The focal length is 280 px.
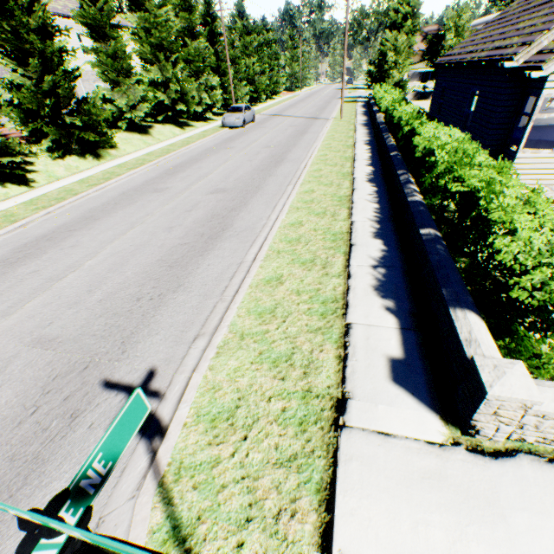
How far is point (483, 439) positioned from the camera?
306 centimetres

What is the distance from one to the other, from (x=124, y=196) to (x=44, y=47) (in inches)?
338

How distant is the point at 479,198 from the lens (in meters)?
4.71

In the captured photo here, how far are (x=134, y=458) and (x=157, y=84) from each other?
26.9 metres

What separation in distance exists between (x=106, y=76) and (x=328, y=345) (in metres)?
23.1

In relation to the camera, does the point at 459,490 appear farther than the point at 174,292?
No

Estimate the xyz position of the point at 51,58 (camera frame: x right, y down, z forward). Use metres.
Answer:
(-11.61, -11.26, 14.27)

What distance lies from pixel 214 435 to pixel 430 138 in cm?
914

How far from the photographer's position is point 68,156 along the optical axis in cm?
1546

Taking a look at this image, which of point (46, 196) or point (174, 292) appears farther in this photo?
point (46, 196)

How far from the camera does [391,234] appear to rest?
696 centimetres

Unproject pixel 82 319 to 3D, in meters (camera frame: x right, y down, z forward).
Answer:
(-3.72, 0.82, 5.30)

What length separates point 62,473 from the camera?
10.4 feet

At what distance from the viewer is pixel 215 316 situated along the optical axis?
5.14 meters

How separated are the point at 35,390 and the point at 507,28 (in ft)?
58.4

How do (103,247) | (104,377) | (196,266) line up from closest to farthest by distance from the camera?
(104,377), (196,266), (103,247)

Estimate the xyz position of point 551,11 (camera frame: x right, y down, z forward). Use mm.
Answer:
(8302, -8014, 8367)

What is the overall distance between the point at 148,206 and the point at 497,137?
492 inches

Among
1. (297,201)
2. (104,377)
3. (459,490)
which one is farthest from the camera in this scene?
(297,201)

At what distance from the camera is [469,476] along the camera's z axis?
9.18 feet

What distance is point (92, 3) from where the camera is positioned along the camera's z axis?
16328mm

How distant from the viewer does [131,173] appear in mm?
14031

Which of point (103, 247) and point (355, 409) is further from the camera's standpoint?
point (103, 247)
